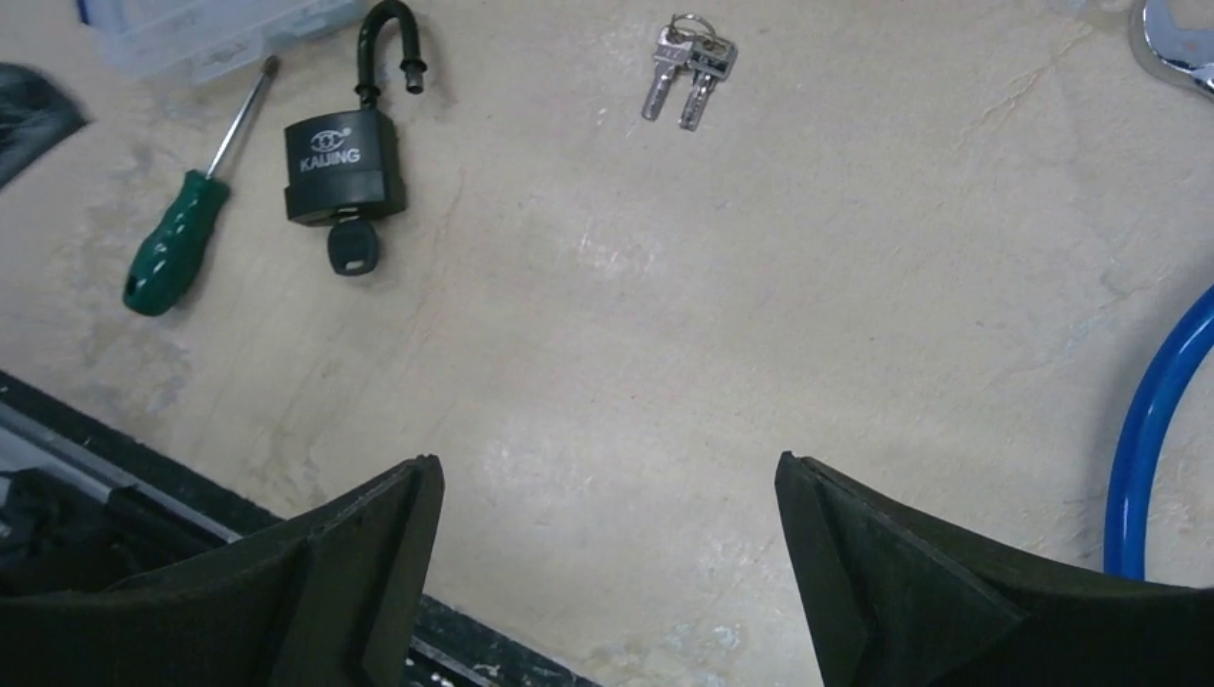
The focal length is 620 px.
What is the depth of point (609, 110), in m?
0.290
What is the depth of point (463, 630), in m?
0.325
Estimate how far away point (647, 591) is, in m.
0.298
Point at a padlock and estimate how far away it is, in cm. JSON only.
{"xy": [337, 163], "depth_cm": 29.9}
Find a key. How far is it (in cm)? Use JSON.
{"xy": [354, 254], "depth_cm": 30.7}
